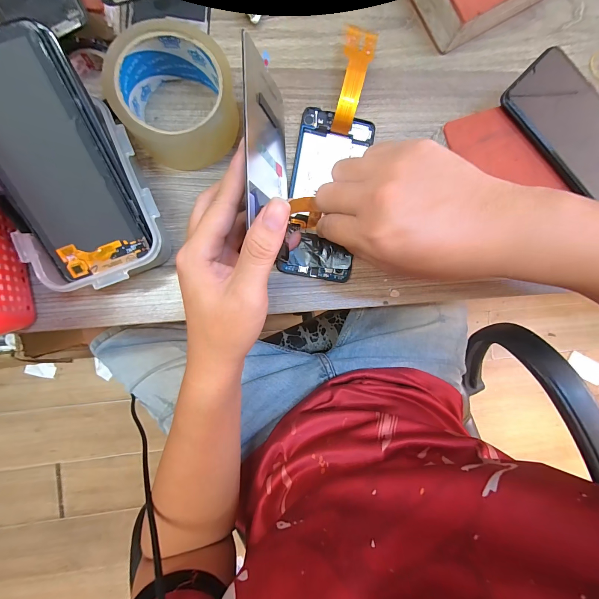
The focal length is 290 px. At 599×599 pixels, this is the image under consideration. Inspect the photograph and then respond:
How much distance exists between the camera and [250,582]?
8.28 inches

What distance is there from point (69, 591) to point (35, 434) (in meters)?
0.605

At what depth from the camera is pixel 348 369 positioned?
1.460 ft

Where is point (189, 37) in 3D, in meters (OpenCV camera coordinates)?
(-0.088, -0.208, 0.228)

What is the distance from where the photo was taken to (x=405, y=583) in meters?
0.189

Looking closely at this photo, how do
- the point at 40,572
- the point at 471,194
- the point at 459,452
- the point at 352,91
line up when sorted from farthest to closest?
the point at 40,572 > the point at 459,452 > the point at 352,91 > the point at 471,194

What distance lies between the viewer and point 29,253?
0.721 feet

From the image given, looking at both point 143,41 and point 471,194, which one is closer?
point 471,194

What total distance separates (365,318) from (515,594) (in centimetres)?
35.3

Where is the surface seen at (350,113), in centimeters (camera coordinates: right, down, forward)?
(4.8, -17.6, 27.1)

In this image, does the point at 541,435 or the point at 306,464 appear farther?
the point at 541,435

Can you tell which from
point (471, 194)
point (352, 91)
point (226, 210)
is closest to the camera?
point (471, 194)

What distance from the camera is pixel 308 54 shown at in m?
0.286

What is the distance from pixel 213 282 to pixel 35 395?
117.9 centimetres

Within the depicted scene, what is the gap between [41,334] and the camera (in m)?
0.673

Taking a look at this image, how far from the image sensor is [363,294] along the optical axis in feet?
0.972

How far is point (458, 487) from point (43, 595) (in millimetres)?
1581

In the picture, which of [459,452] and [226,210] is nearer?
[226,210]

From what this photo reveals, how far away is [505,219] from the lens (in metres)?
0.176

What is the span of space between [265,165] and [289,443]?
0.309 meters

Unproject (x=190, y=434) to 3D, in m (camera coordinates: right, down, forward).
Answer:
(-0.095, 0.117, 0.248)

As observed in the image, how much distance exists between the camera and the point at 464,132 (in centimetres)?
26.2

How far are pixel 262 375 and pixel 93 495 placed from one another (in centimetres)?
101.0
